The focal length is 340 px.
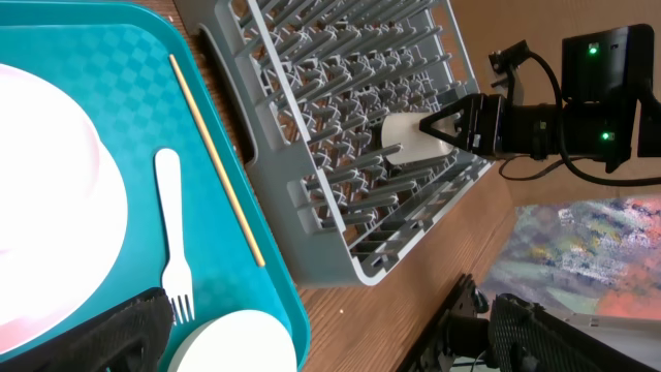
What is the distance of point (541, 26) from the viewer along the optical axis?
761 millimetres

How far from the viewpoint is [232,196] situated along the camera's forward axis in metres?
0.355

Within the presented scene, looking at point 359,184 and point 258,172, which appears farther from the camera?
point 359,184

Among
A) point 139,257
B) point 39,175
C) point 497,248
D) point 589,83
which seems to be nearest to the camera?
point 39,175

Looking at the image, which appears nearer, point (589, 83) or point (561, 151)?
point (589, 83)

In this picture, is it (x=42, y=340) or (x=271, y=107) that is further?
(x=271, y=107)

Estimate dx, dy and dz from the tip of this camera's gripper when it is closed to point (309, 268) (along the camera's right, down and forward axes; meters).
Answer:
(-0.024, 0.056, 0.279)

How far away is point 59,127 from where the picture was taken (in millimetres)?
229

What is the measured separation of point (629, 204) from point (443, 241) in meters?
0.507

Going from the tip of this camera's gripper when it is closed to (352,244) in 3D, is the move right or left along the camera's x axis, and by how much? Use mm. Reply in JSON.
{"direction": "right", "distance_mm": 29}

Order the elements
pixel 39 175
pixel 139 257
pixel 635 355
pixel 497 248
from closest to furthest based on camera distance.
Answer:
1. pixel 39 175
2. pixel 139 257
3. pixel 635 355
4. pixel 497 248

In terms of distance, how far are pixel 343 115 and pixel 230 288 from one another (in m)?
0.287

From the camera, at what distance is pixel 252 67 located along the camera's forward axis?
334mm

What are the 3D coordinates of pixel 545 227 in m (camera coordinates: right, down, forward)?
(0.584, 0.111, 0.908)

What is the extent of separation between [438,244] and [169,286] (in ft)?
1.581

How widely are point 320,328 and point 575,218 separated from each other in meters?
0.788

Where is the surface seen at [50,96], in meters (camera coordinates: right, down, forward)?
(-0.190, -0.061, 0.224)

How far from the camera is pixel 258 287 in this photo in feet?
1.188

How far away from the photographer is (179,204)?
0.315 metres

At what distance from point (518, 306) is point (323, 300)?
0.365 m

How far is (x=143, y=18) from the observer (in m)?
0.318

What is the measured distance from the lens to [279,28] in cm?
43.5

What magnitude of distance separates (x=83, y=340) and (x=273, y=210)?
316mm

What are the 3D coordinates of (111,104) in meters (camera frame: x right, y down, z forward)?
(-0.196, -0.073, 0.295)

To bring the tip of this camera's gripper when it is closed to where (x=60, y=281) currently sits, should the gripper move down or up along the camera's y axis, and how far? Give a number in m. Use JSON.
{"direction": "down", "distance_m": 0.035}

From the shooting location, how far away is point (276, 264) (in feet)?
1.213

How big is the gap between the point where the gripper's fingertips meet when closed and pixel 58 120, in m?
0.244
